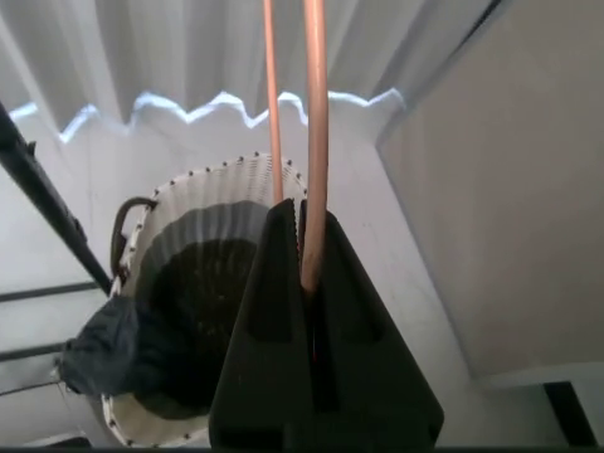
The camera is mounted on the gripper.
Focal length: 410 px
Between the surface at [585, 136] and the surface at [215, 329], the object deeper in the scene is the surface at [215, 329].
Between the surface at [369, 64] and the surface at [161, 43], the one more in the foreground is the surface at [161, 43].
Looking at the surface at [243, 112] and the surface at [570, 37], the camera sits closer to the surface at [570, 37].
